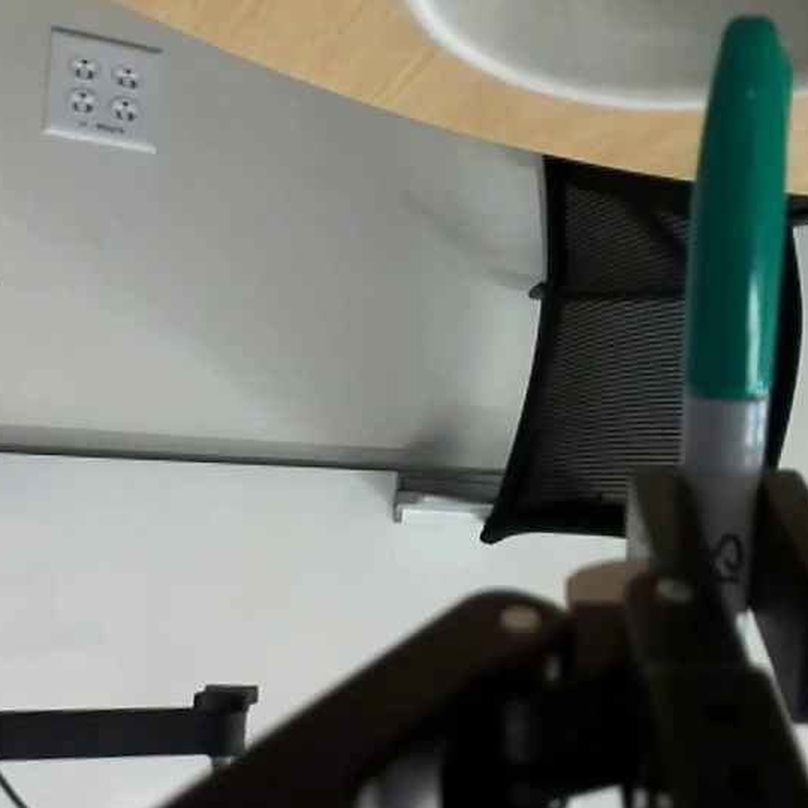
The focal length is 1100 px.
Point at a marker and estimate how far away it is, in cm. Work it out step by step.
Location: (735, 258)
Edge pixels: (688, 311), (777, 316)
Span in the image = √((777 - 688)² + (316 - 311)²) = 89 px
True span ≈ 1.3 cm
Depth = focal length · true span / span in the image = 1100 · 1.3 / 89 = 16.1 cm
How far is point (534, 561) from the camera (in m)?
1.536
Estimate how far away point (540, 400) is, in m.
1.362
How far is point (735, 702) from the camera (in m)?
0.099
